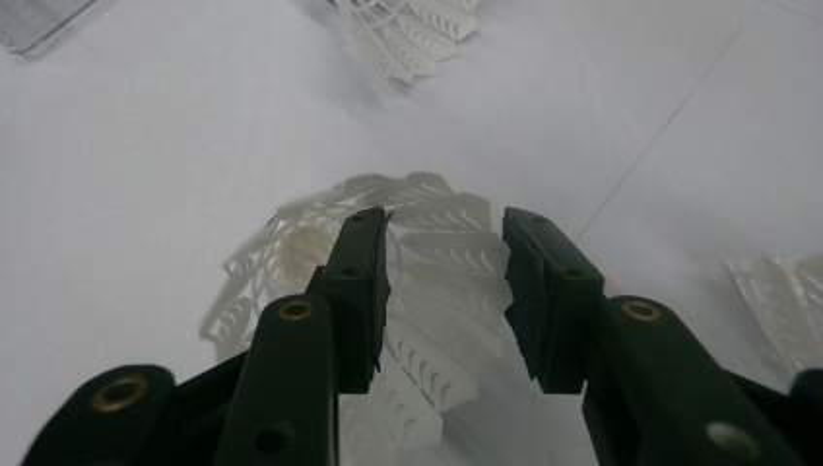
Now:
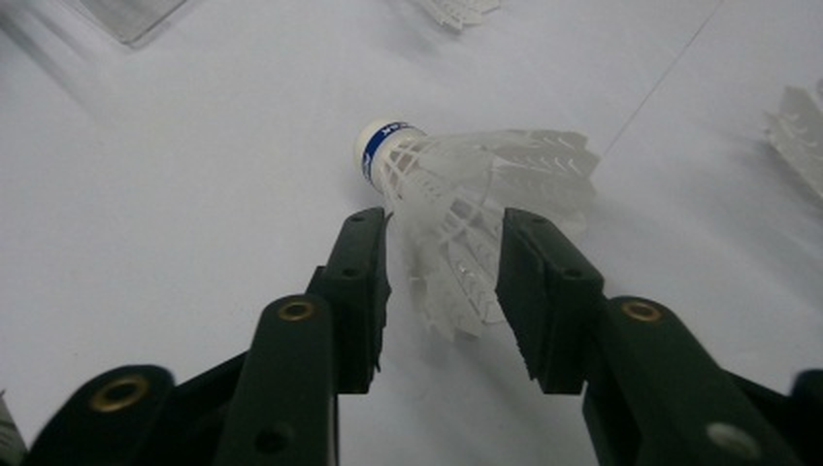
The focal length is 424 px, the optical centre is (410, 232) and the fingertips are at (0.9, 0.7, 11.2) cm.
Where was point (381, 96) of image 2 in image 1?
[316, 158]
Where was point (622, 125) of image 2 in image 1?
[581, 227]
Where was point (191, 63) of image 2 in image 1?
[97, 88]
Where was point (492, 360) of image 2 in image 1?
out of view
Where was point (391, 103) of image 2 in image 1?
[326, 170]
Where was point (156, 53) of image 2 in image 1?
[55, 68]
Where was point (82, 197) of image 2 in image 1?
out of view
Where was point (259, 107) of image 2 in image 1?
[174, 158]
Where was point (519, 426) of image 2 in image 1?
out of view
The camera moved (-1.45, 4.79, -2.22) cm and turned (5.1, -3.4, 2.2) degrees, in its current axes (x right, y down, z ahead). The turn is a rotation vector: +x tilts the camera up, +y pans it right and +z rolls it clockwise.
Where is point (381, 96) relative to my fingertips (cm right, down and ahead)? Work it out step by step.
Match in image 1: (316, 158)
Lens distortion: small
Without the rotation = (316, 158) rotated by (-5.1, 3.4, -2.2) degrees = (341, 200)
Shift in y = 200 - 96 = 104 px
Pixels from centre = 200 - 232 = -32 px
Depth = (focal length * move down - pixels from centre * move ahead) / shift = (424 * 4.79 - (-32) * (-2.22)) / 104 = (2030.96 - 71.04) / 104 = 1959.92 / 104 = 18.8 cm
Right of the camera = (x - centre x) * depth / focal length = (381 - 410) * 18.8 / 424 = -1.3 cm
Down from the camera = (y - centre y) * depth / focal length = (96 - 232) * 18.8 / 424 = -6.0 cm
Offset = (right, down, depth) - fingertips = (-1.3, -6.0, 18.8) - (0.9, 0.7, 11.2) = (-2.2, -6.7, 7.6) cm
Between the fingers? no
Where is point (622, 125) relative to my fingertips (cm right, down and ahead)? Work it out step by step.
Match in image 1: (581, 227)
Lens distortion: small
Without the rotation = (581, 227) rotated by (-5.1, 3.4, -2.2) degrees = (612, 258)
Shift in y = 258 - 125 = 133 px
Pixels from centre = 258 - 232 = 26 px
Depth = (focal length * move down - pixels from centre * move ahead) / shift = (424 * 4.79 - 26 * (-2.22)) / 133 = (2030.96 - (-57.72)) / 133 = 2088.68 / 133 = 15.7 cm
Right of the camera = (x - centre x) * depth / focal length = (622 - 410) * 15.7 / 424 = 7.8 cm
Down from the camera = (y - centre y) * depth / focal length = (125 - 232) * 15.7 / 424 = -4.0 cm
Offset = (right, down, depth) - fingertips = (7.8, -4.0, 15.7) - (0.9, 0.7, 11.2) = (6.9, -4.7, 4.5) cm
Between the fingers? no
